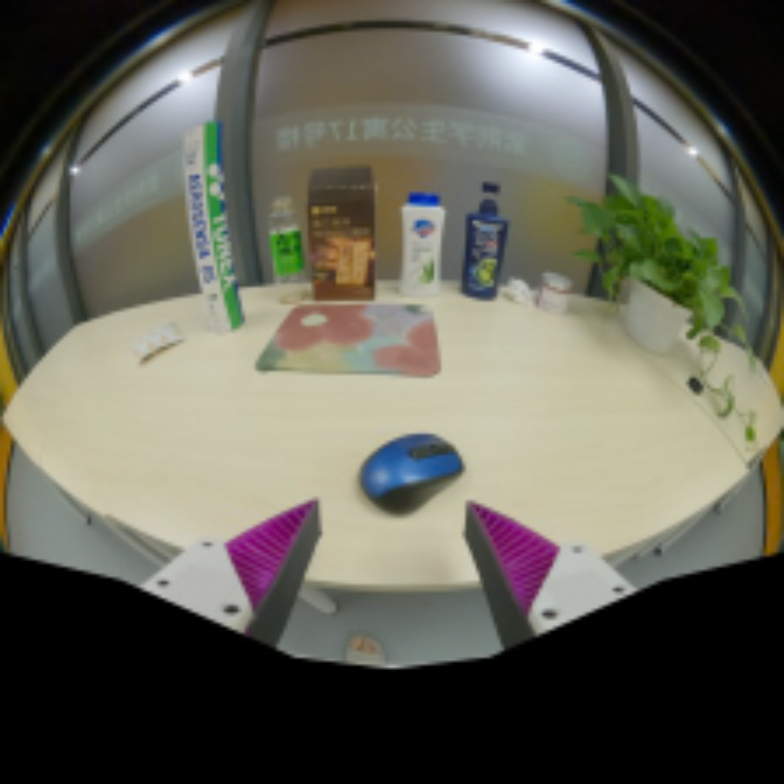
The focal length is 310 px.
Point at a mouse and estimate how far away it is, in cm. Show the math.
Position in the image: (407, 470)
Endpoints: (388, 442), (428, 495)
Apparent size = √((428 − 388)² + (495 − 442)²) = 66 px
True size ≈ 5.5 cm
Depth = focal length × true size / apparent size = 310 × 5.5 / 66 = 25.8 cm
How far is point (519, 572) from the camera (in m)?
0.09
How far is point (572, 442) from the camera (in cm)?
29.8
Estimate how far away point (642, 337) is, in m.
0.48
